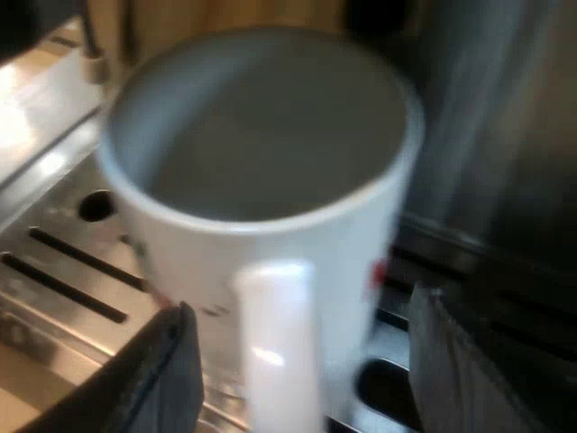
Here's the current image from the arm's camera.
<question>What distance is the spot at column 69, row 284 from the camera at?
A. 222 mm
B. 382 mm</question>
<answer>A.</answer>
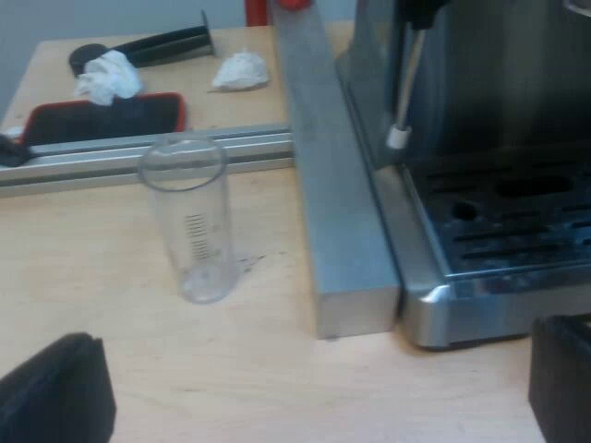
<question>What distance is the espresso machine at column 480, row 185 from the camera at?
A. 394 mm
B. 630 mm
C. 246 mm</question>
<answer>A.</answer>
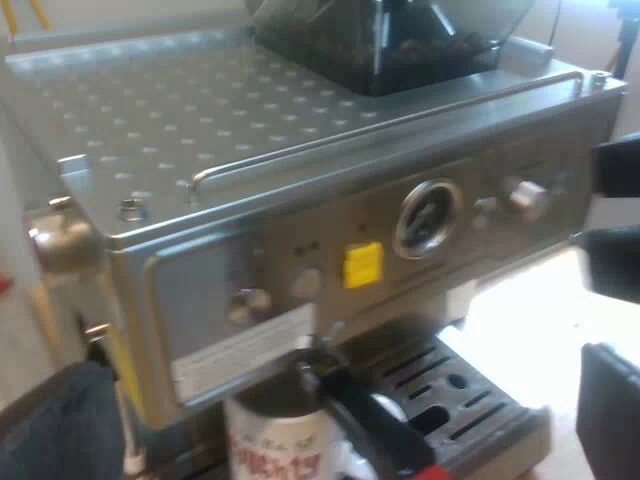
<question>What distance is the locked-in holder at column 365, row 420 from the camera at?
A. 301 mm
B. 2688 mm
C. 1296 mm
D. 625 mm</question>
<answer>A.</answer>
